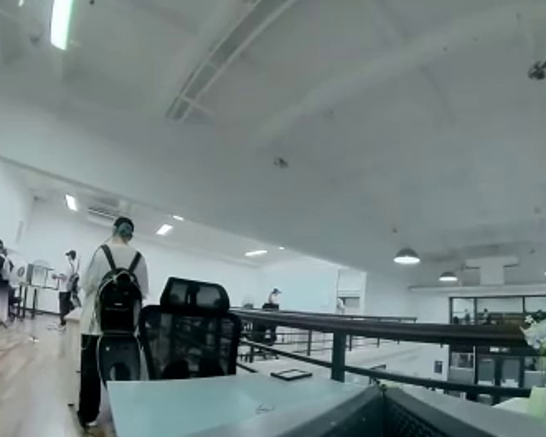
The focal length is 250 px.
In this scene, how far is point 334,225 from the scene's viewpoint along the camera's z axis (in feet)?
15.884

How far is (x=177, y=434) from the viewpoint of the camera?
0.441 m

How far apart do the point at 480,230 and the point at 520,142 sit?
9.591ft

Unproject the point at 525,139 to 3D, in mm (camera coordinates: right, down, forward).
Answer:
(3213, -1324, 2213)

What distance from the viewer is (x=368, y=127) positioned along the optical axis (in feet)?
10.587

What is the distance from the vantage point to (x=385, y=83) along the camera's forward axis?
8.375ft

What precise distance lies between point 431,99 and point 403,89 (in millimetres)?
366

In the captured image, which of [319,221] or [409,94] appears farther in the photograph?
[319,221]

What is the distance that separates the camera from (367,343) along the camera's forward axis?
5.151 meters

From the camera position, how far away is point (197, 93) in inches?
122.48

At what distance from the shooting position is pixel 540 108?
5.845ft

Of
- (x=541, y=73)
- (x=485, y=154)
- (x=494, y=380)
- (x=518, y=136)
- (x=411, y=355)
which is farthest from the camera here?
(x=411, y=355)

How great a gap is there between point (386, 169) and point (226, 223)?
266.0 centimetres

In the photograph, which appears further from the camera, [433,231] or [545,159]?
[433,231]

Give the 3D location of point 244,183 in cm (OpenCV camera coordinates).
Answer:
(-43.0, -52.6, 404.1)

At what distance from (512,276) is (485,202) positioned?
2.925m

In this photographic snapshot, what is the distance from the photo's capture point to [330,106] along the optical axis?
123.03 inches

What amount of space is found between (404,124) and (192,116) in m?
2.839

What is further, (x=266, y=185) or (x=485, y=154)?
(x=266, y=185)

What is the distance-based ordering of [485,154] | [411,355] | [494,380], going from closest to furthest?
[485,154] → [494,380] → [411,355]

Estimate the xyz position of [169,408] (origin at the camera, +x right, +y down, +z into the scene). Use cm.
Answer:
(-32.0, 47.3, 57.9)

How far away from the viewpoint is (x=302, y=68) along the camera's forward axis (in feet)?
8.736

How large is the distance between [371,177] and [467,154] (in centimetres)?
166.7
